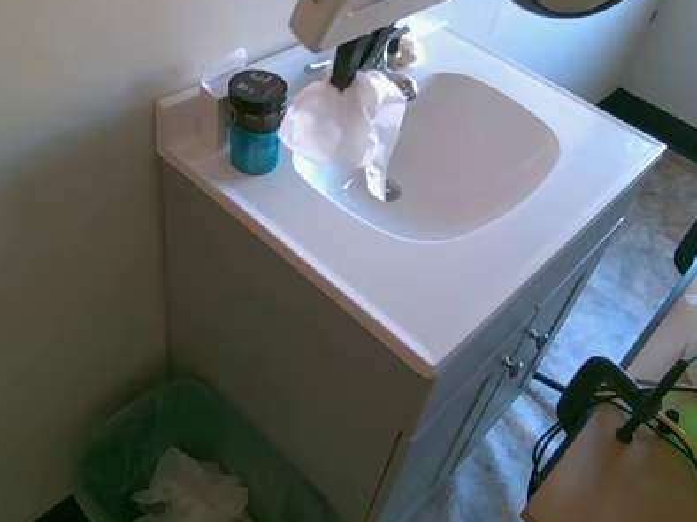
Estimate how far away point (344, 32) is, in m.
0.600
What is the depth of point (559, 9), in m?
0.478
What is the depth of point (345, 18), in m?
0.582
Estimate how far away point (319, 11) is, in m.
0.565
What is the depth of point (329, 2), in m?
0.555
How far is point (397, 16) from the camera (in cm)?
64.8
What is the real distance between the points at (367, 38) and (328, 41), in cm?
7.7
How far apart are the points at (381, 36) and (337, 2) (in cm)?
13.1
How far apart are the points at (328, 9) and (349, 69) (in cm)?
13.9
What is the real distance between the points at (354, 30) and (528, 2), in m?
0.172
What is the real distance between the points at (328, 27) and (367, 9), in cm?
4.5
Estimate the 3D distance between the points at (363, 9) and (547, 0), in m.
0.170
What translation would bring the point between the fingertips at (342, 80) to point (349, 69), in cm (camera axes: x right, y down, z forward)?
0.7, -0.5, -3.4
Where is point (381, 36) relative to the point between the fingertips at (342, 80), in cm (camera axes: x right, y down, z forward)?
3.7, -3.4, -5.2
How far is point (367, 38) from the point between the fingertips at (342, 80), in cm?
7.9
